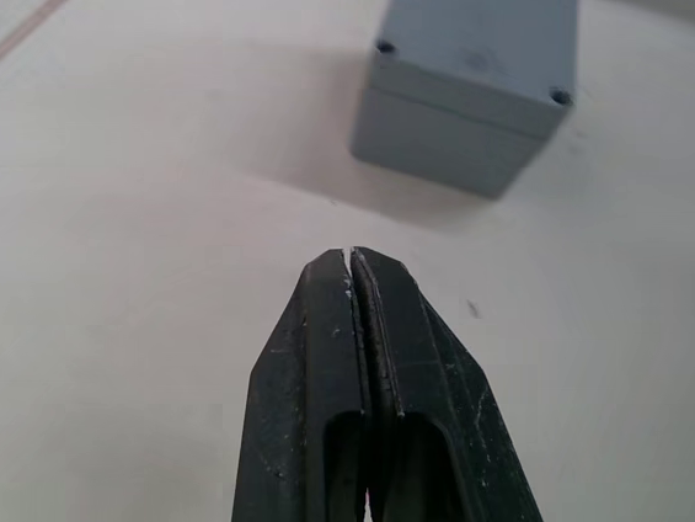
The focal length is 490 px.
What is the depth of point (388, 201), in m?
0.208
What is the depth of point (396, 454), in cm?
6.0
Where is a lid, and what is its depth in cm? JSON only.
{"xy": [474, 31], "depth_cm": 17.9}
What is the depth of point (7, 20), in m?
0.252
